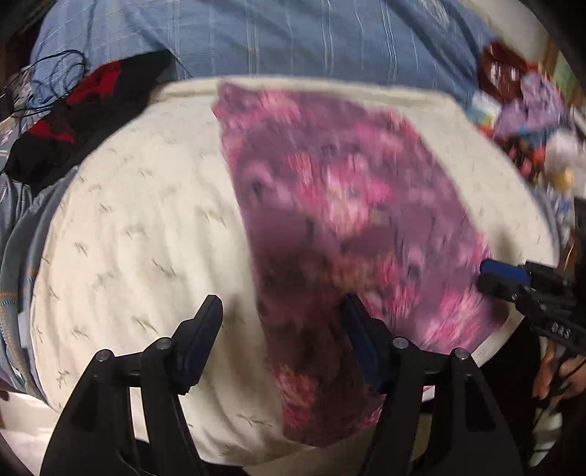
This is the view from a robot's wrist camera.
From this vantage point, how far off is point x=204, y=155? 19.7cm
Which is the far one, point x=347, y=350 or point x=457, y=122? Point x=457, y=122
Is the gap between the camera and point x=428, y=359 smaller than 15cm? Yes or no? Yes
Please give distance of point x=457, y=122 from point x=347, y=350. 52.5cm
